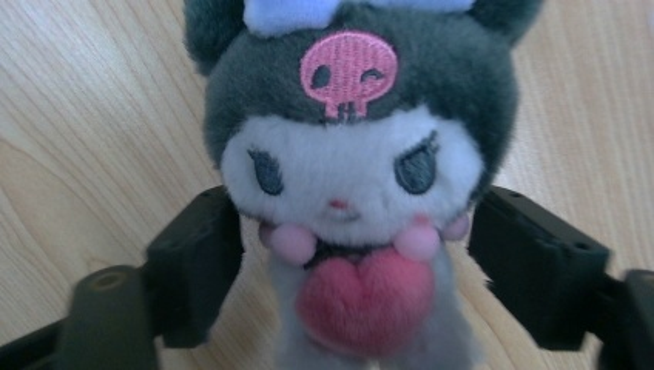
Q1. If I'm looking through this camera, how far away is the spot at <315, 313>?
A1. 6.2 cm.

Q2. Not the pixel distance, the real one: how far is the spot at <531, 167> from the plush toy at <355, 178>? Write "None" for anything that's not in the picture.
A2. 9.0 cm.

